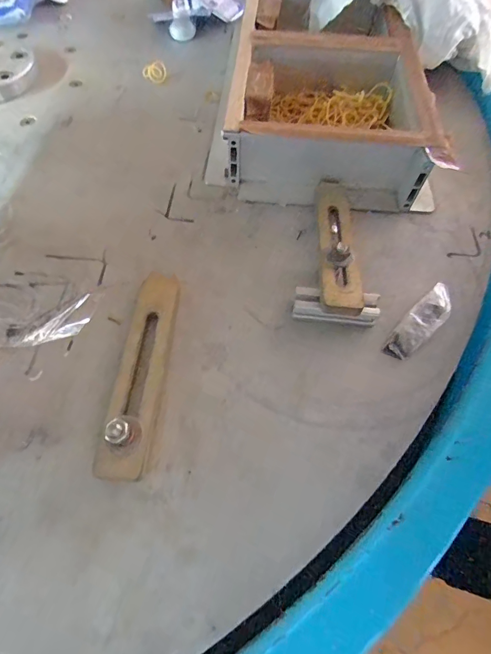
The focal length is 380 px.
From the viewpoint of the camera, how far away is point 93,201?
34.8 centimetres

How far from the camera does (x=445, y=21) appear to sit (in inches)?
15.05

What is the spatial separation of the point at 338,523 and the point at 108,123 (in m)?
0.440

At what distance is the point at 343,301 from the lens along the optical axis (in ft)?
0.891

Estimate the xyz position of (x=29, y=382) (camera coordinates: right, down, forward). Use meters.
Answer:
(-0.152, 0.037, 0.271)

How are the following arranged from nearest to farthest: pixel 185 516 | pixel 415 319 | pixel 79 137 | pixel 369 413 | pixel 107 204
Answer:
pixel 185 516, pixel 369 413, pixel 415 319, pixel 107 204, pixel 79 137

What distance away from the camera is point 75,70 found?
0.445 metres

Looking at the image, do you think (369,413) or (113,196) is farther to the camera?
(113,196)

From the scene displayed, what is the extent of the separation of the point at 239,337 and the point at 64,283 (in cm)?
15.2

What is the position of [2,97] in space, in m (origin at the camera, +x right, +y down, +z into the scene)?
(-0.296, -0.280, 0.427)

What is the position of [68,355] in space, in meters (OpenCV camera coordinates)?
(-0.130, 0.018, 0.281)

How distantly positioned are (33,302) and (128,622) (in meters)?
0.221

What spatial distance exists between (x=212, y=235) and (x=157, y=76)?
0.260 meters

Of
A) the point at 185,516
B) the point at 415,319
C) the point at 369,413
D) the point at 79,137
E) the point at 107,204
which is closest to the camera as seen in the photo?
the point at 185,516

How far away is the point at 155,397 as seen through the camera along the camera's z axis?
25.7 cm

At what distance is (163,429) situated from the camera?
251 millimetres

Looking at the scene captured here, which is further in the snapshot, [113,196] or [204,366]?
[113,196]

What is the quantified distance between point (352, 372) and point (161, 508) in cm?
15.5

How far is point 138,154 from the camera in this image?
0.380 m

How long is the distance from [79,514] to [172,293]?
15.7 cm

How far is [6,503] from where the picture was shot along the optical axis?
0.239 meters

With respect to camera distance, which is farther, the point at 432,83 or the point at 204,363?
the point at 432,83

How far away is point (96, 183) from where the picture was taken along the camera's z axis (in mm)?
359
